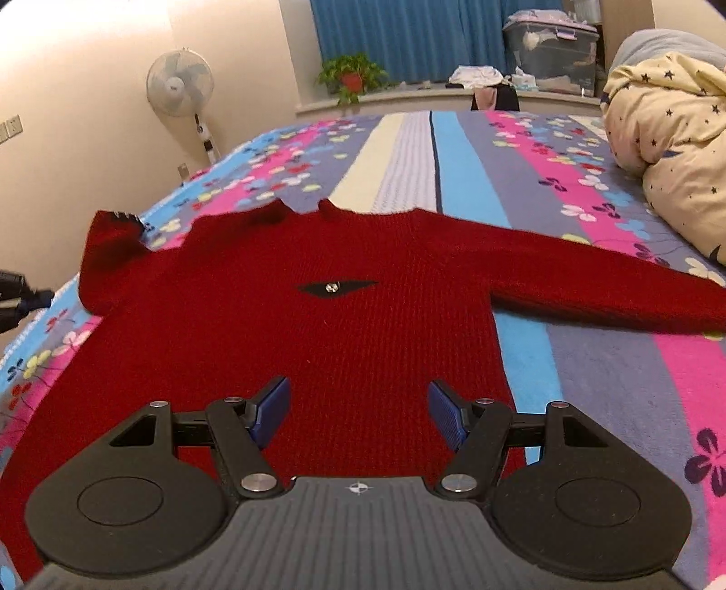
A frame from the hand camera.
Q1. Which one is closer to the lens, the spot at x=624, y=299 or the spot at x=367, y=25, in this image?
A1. Looks like the spot at x=624, y=299.

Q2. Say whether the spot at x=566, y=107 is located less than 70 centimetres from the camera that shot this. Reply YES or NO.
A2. NO.

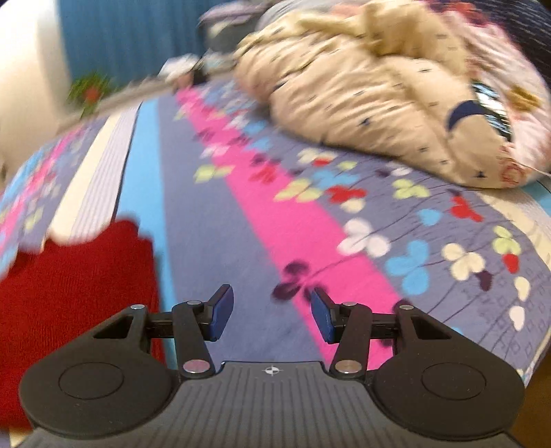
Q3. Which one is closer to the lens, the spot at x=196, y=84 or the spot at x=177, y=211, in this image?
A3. Looks like the spot at x=177, y=211.

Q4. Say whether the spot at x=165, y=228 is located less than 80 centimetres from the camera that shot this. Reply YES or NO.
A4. YES.

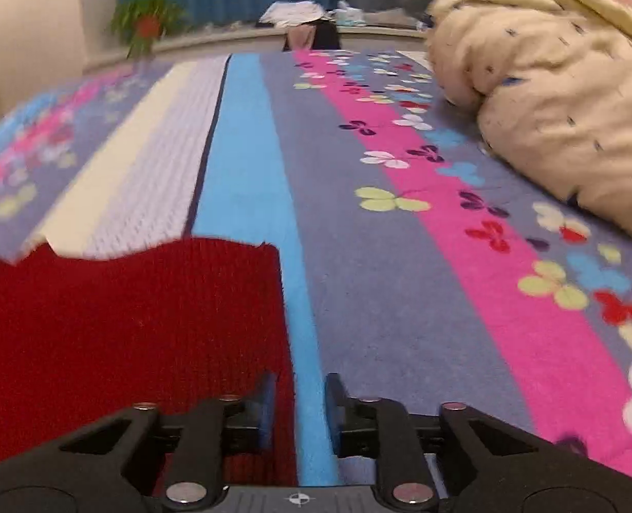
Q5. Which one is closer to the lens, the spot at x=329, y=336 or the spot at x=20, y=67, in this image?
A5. Looks like the spot at x=329, y=336.

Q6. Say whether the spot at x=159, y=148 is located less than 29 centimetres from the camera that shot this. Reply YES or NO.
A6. NO.

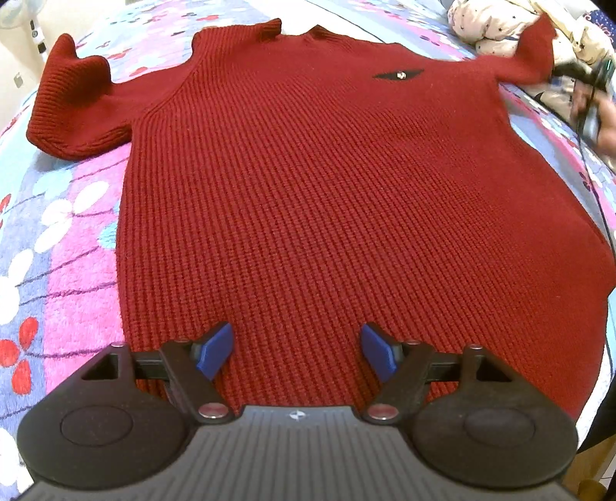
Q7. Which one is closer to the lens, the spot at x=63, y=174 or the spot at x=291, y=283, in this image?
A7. Looks like the spot at x=291, y=283.

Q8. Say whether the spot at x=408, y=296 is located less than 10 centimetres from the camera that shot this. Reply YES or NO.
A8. NO.

